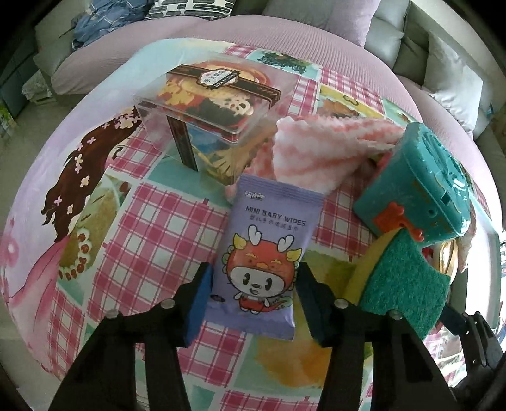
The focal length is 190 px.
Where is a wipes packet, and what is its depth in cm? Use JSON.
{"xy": [273, 217], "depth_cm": 12.3}
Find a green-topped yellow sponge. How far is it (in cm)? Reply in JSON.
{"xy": [392, 276], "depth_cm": 9.8}
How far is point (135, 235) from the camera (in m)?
0.126
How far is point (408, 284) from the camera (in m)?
0.096
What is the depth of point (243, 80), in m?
0.114
